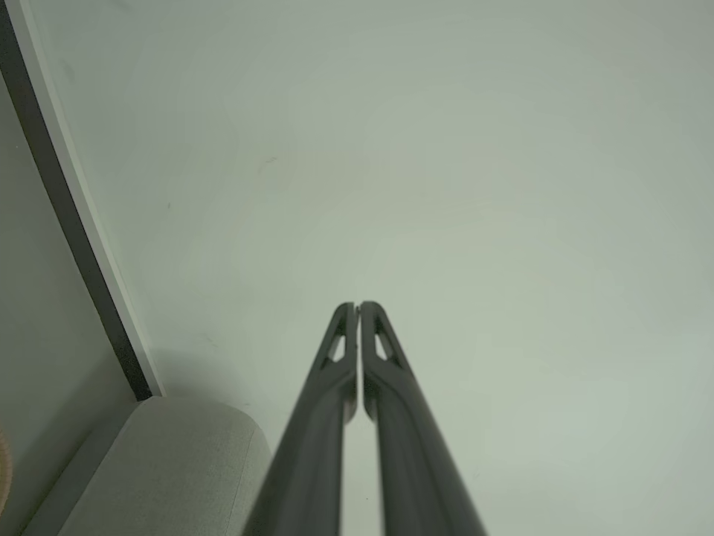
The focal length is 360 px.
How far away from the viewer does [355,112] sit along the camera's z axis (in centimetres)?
53.1

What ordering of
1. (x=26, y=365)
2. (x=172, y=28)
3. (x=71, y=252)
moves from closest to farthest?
(x=172, y=28) < (x=26, y=365) < (x=71, y=252)

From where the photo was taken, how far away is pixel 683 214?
60.6 centimetres

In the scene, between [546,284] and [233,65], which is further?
[546,284]

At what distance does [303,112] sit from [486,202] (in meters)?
0.320

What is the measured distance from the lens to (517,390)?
2.672 feet

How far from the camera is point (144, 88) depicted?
510mm

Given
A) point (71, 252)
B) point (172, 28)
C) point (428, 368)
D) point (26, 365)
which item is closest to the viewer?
point (172, 28)

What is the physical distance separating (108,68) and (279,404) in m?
0.707

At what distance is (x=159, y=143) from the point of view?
547mm

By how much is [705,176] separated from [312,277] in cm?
66.8

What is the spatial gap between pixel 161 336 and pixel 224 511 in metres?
0.372

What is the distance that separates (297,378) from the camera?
2.602 feet

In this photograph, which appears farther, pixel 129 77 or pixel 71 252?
pixel 71 252

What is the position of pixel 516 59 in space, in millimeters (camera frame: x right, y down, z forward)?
(218, -285, 503)

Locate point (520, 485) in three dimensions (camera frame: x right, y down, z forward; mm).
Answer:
(466, 622, 1002)

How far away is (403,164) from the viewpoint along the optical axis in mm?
569

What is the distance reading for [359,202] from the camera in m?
0.597

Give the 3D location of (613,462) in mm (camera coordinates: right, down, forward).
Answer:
(697, 528, 949)

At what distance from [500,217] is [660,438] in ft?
2.641

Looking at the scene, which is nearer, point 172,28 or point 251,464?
point 172,28

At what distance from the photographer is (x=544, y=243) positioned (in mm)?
638

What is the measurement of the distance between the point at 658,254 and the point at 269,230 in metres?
0.690
